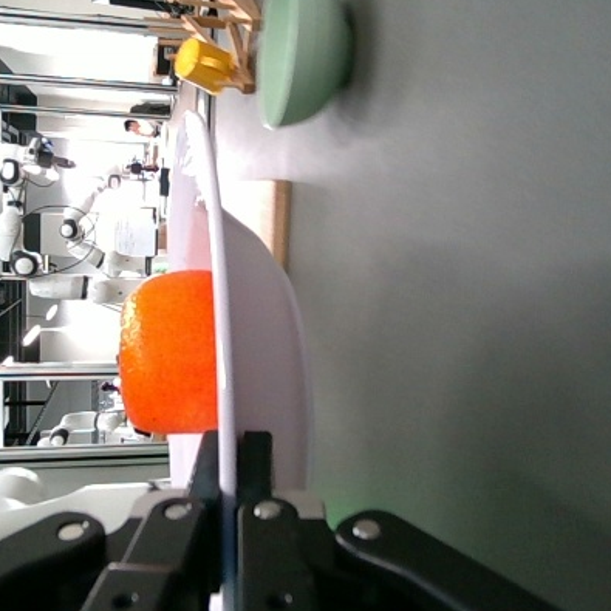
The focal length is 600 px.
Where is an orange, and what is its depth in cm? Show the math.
Location: (169, 319)
Edges: (164, 275), (170, 432)
Size in pixels = √((170 − 164)² + (432 − 275)²) = 157 px
Actual size ≈ 5.9 cm
Distance from the camera = focal length × actual size / size in pixels = 600 × 5.9 / 157 = 22.5 cm
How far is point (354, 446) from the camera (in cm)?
44.9
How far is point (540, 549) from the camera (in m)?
0.239
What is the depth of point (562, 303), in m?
0.232
